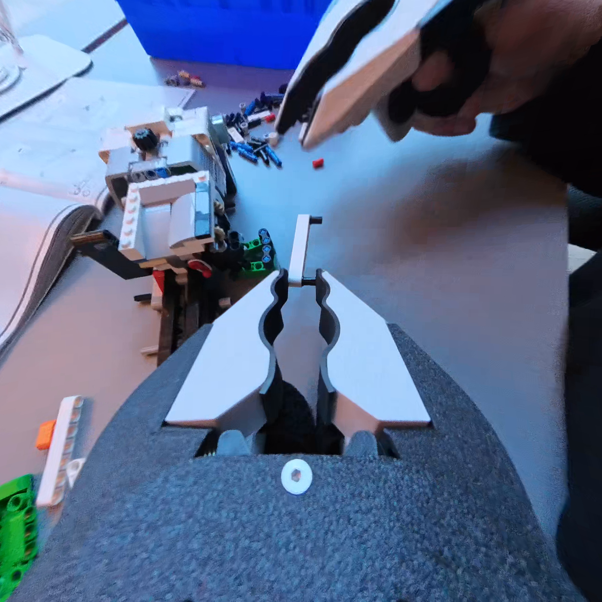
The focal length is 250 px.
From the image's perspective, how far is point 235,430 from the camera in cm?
6.5

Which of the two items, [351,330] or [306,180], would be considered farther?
[306,180]

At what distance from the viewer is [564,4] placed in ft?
0.430

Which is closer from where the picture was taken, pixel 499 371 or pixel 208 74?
pixel 499 371

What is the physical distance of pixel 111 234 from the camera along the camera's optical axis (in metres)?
0.128

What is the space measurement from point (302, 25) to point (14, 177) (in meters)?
0.317

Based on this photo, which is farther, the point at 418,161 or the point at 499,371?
the point at 418,161

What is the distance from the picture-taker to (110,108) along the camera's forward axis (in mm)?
287

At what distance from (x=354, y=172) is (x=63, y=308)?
25.9cm

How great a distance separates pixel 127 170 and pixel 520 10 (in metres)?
0.230

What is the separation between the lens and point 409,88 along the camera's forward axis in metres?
0.140

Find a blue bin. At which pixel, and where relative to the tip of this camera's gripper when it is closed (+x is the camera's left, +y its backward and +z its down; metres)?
(221, 32), offset (0.090, -0.134, -0.290)

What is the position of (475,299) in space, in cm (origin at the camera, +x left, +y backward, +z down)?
(-12.0, -17.3, -0.1)

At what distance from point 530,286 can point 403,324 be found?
0.093 meters

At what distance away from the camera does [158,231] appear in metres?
0.142

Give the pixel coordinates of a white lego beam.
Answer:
(301, 247)

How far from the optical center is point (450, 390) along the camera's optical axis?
0.072 metres

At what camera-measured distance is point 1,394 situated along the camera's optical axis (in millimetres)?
165

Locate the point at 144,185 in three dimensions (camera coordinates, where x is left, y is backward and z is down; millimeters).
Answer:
(91, -147, -67)
